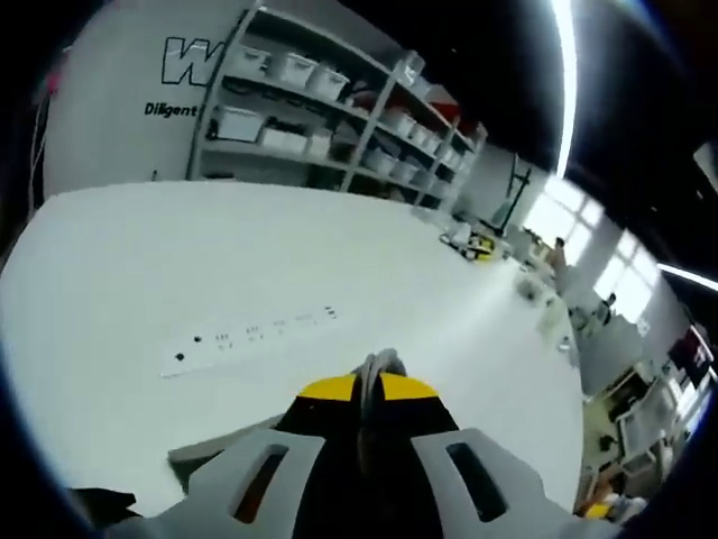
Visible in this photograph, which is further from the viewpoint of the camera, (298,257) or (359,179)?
(359,179)

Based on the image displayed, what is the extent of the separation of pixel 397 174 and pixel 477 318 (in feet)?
9.316

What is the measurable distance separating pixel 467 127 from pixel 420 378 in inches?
190.59

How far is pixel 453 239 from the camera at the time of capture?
0.945m

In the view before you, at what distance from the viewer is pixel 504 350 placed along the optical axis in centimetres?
44.8

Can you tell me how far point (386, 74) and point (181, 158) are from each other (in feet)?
6.797

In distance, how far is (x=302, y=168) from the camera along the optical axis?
2505 mm

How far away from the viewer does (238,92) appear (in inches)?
59.54

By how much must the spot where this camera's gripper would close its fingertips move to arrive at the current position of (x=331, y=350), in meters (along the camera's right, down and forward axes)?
(-0.038, 0.056, 0.173)

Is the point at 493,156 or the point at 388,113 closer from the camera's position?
the point at 388,113

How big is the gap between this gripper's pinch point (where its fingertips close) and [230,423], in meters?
0.160

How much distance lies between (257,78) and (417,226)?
1.492 metres

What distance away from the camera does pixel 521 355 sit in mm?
458

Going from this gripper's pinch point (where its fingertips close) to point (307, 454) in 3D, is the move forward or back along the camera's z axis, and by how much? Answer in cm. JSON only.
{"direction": "back", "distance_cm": 6.6}

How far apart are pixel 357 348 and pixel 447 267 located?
1.683 ft

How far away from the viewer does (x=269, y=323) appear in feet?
0.960

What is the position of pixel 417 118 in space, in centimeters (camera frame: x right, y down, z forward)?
(82.6, -226.2, 301.9)

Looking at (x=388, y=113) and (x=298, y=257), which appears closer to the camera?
(x=298, y=257)

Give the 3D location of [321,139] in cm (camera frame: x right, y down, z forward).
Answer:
(-41.4, -128.7, 211.6)

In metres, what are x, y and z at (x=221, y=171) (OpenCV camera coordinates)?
(-1.356, -0.938, 1.867)

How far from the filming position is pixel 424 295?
0.521 m

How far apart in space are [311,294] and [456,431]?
13.22 inches

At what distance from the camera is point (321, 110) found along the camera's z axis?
2.191m

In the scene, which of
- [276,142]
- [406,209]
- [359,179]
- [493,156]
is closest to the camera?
[406,209]

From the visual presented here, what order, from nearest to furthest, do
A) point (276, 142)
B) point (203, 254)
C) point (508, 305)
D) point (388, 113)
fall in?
1. point (203, 254)
2. point (508, 305)
3. point (276, 142)
4. point (388, 113)

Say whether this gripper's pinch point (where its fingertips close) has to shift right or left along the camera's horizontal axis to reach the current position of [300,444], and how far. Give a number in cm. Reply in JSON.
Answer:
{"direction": "left", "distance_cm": 1.8}

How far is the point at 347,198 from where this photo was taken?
3.172ft
